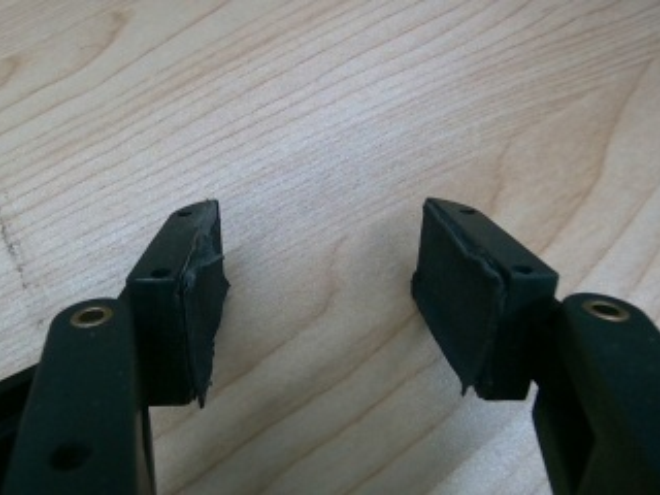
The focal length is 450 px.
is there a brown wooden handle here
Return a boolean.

false

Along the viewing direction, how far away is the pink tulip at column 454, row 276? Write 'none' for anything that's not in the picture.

none

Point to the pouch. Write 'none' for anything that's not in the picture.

none

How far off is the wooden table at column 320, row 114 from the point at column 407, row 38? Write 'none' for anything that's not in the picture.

Roughly 3.8 cm in a straight line.

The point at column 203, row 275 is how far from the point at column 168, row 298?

It comes to 1.2 cm.

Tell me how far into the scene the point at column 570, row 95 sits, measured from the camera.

Roughly 13.4 cm.

